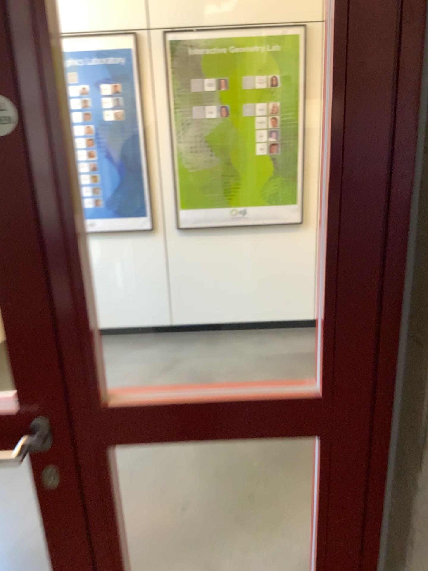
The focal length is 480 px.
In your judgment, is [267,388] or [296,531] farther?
[296,531]

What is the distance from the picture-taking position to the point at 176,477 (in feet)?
7.37

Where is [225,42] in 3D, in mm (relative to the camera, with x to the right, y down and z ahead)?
(78, -1518, 3088)

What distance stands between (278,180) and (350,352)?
2.66m

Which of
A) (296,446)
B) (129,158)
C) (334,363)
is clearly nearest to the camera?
(334,363)

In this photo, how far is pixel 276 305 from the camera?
3.72 meters

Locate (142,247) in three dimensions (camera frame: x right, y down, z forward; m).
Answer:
(-0.52, -0.23, 3.55)

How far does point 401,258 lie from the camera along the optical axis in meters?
0.79

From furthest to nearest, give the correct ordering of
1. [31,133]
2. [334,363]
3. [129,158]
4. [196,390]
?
[129,158] → [196,390] → [334,363] → [31,133]

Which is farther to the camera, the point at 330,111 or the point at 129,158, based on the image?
the point at 129,158

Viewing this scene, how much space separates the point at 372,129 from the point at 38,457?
82cm

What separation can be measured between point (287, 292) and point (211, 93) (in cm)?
153

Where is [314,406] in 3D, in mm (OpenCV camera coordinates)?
(183, 229, 872)

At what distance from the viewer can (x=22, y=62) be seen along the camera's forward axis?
70cm

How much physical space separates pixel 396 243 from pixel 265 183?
265cm

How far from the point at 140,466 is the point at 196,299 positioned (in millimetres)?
1566

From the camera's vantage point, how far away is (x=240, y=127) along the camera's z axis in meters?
3.28

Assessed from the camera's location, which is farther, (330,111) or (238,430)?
(238,430)

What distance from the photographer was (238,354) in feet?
11.3

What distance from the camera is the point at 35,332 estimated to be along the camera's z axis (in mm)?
822

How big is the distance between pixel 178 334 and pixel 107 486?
2.78m

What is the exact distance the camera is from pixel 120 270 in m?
3.61

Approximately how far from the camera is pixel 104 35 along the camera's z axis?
309 cm
